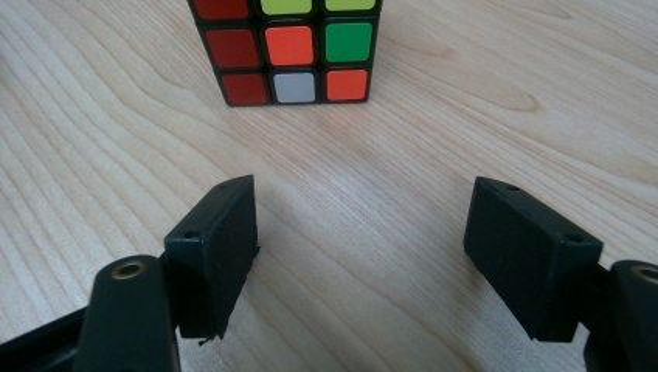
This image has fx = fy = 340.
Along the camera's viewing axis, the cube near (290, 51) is 4 in out.
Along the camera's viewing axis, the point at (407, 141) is 5 in out.
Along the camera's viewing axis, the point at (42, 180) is 5 in out.
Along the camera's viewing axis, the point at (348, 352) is 4 in out.
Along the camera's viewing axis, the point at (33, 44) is 6 in out.
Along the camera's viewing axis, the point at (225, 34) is 4 in out.
